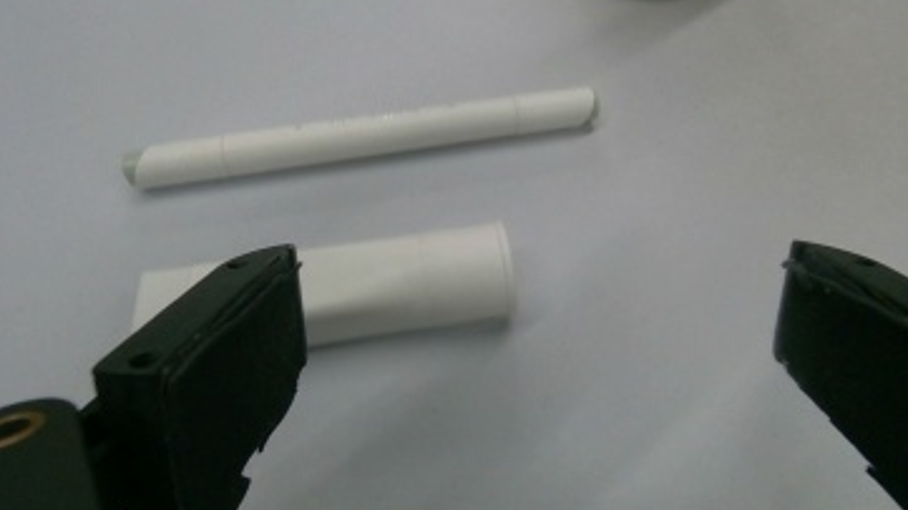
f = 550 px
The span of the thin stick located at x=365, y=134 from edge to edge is 1.2 centimeters.
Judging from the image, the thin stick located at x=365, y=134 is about 14.5 centimeters long.
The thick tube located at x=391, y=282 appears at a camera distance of 12.6 centimeters.
